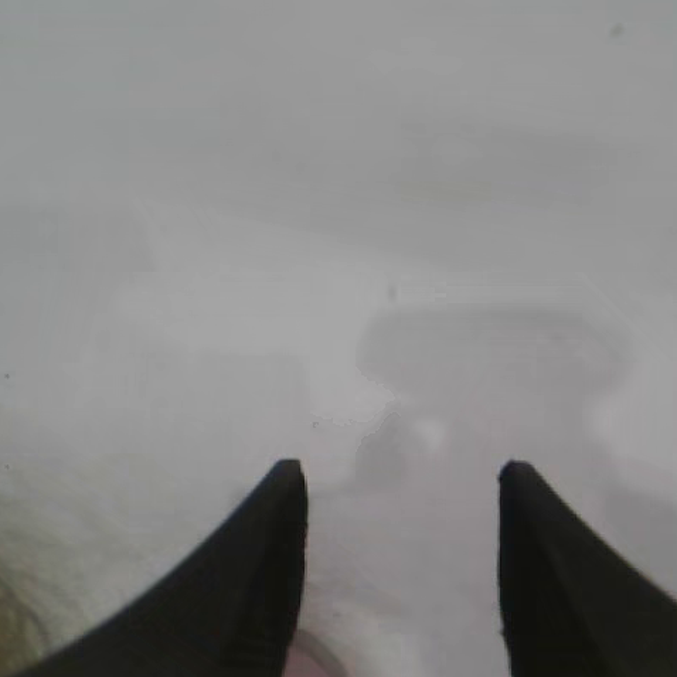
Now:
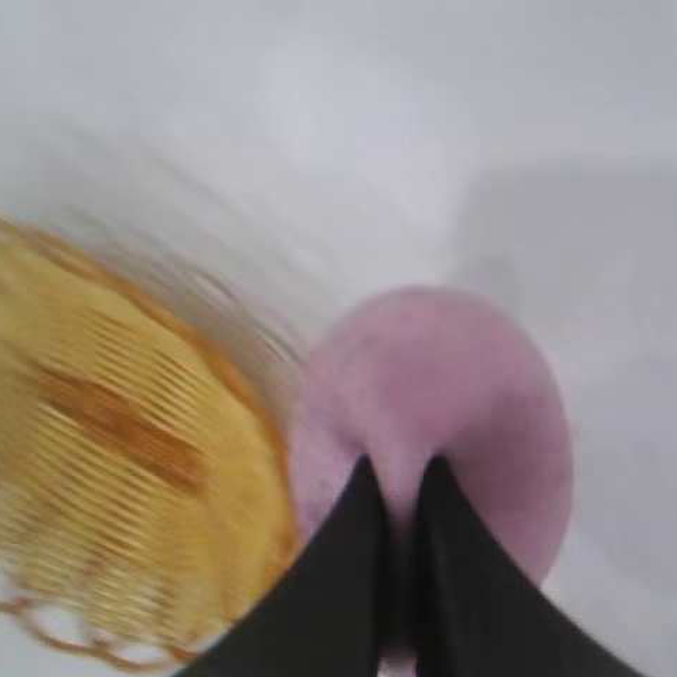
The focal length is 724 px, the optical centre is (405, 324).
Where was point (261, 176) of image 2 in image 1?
out of view
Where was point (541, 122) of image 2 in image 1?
[153, 295]
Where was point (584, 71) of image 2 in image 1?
[177, 242]
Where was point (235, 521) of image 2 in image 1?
out of view
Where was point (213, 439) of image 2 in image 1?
out of view
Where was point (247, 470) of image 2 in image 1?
out of view
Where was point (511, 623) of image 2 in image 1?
on the gripper
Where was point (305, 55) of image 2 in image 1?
out of view
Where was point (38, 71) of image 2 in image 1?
out of view
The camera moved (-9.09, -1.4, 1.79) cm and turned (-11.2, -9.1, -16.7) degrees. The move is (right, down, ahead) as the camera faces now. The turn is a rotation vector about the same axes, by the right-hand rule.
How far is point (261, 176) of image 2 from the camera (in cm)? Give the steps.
Match in image 1: out of view, so can't triangulate
Depth ≈ 30.7 cm
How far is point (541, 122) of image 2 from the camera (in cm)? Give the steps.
Match in image 1: (153, 295)
Lens distortion: small
Corrected for the turn = (153, 295) rotated by (11.2, 9.1, 16.7) degrees = (307, 101)
Shift in x = 307 − 541 = -234 px
Pixels from centre = 307 − 405 = -98 px
Depth = (focal length × move right − pixels from centre × move ahead) ÷ shift = (724 × (-9.09) − (-98) × 1.79) ÷ (-234) = (-6581.16 − (-175.42)) ÷ (-234) = -6405.74 ÷ (-234) = 27.4 cm
